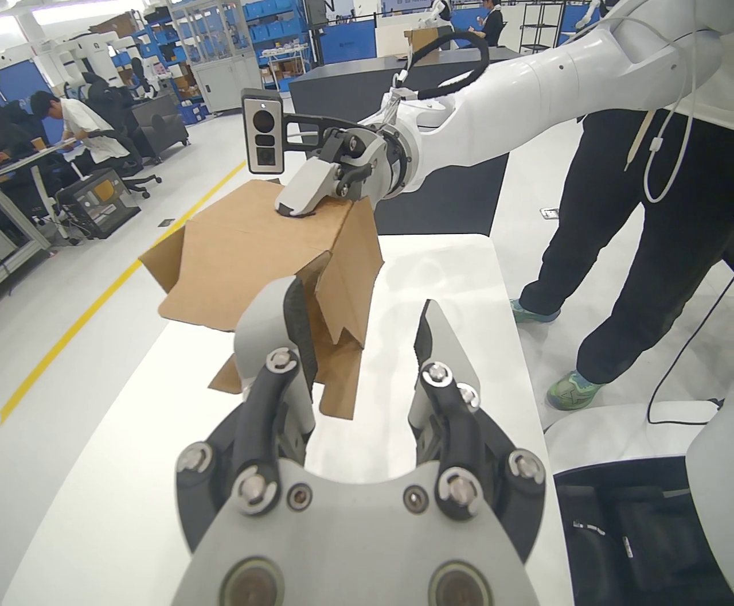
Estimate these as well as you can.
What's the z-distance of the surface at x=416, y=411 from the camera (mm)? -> It's 91mm away.
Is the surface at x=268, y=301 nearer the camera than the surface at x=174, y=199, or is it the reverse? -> The surface at x=268, y=301 is closer to the camera.
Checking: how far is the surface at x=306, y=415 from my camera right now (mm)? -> Roughly 95mm.
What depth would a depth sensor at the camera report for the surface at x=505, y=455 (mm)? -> The camera is 72mm from the surface at x=505, y=455.
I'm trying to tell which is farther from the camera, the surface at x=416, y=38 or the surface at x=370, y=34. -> I'd go with the surface at x=370, y=34.
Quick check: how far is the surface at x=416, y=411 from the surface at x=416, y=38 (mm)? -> It comes to 1270mm.
